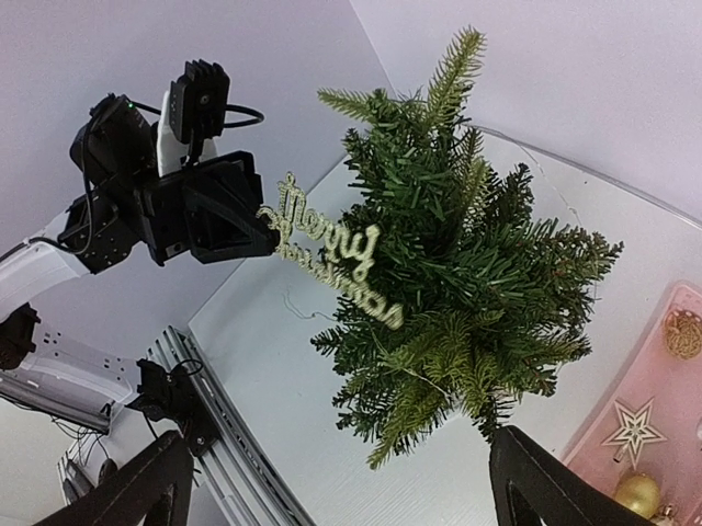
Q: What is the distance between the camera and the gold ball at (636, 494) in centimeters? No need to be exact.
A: 27 cm
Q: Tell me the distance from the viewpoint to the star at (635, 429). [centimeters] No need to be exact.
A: 33 cm
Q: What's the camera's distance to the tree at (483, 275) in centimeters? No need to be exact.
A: 21 cm
